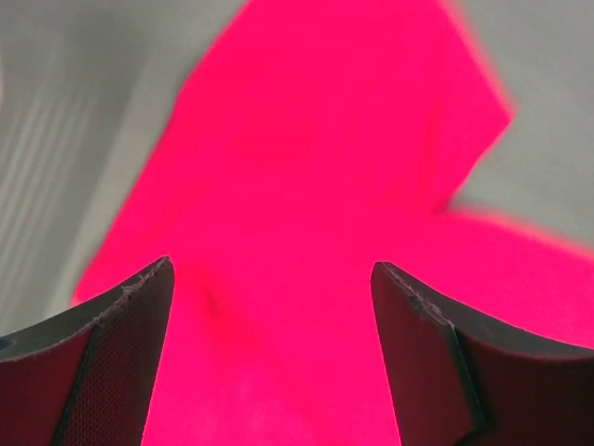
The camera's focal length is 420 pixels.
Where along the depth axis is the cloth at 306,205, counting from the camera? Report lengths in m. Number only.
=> 0.291
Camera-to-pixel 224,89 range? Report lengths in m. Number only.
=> 0.257
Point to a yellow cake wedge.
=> Not found.
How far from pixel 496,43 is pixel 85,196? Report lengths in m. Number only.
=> 0.298
